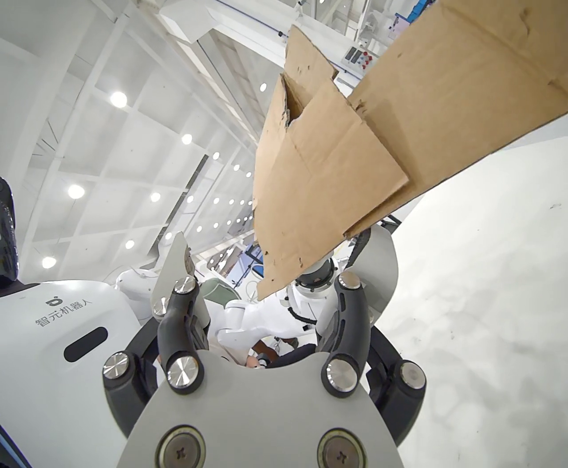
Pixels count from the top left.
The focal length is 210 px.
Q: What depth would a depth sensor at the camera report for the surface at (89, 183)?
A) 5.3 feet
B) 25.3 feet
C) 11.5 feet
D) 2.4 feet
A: C) 11.5 feet
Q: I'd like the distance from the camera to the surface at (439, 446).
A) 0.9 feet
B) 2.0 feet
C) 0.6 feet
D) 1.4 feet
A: C) 0.6 feet
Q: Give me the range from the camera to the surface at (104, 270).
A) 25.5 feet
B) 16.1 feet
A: B) 16.1 feet
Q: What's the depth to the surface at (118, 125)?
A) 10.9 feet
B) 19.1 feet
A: A) 10.9 feet
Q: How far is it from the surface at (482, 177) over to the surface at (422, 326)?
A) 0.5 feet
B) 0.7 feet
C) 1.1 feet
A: C) 1.1 feet
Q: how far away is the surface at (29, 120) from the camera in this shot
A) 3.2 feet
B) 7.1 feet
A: B) 7.1 feet
